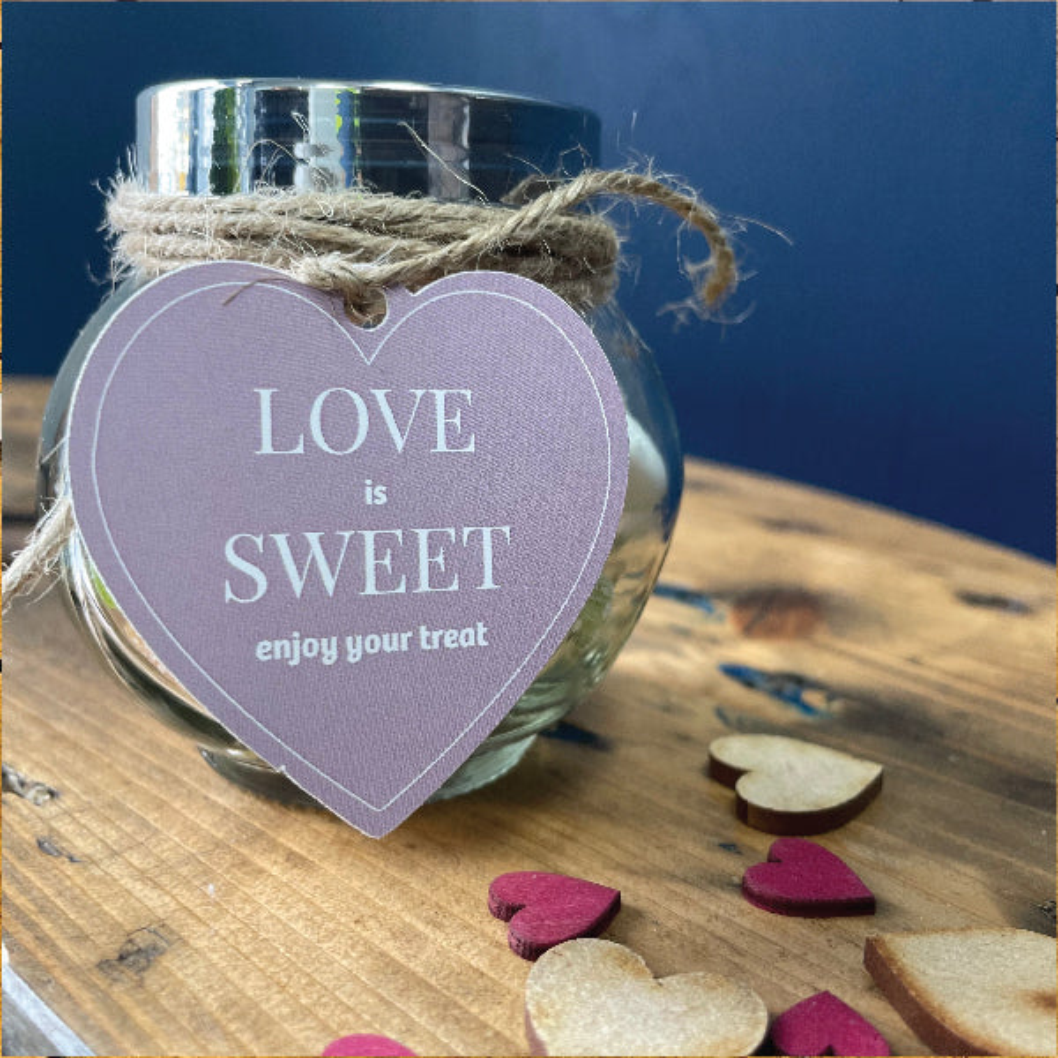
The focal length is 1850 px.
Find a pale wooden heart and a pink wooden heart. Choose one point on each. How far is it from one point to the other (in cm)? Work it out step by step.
Pale wooden heart: at (635, 1007), depth ~ 17.0 cm
Pink wooden heart: at (551, 908), depth ~ 18.5 cm
Difference across the image ~ 1.0 cm
Depth difference = 18.5 - 17.0 = 1.5 cm
Straight-line distance = sqrt(difference across the image**2 + depth difference**2) = sqrt(1.0**2 + 1.5**2) = 1.8 cm
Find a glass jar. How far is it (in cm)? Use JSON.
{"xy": [383, 164], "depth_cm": 18.3}
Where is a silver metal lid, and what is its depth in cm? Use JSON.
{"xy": [355, 138], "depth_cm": 18.3}
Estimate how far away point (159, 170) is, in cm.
19.3
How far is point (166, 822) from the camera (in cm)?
20.4
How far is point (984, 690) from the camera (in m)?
0.25
